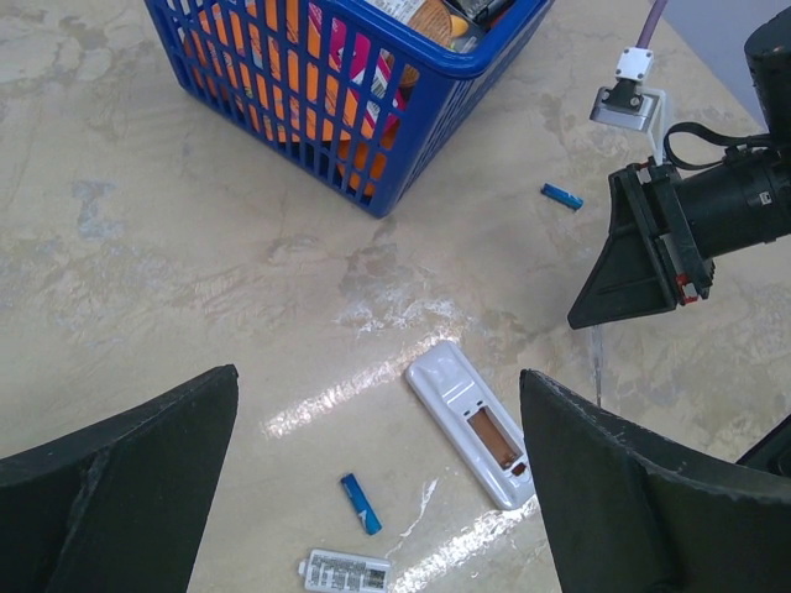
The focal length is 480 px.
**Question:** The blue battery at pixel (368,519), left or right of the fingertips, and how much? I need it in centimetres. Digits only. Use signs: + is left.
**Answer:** +1.5

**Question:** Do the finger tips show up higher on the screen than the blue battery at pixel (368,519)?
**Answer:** yes

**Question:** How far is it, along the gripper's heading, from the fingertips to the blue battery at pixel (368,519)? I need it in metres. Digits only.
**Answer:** 0.026

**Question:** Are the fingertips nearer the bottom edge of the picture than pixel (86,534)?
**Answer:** no

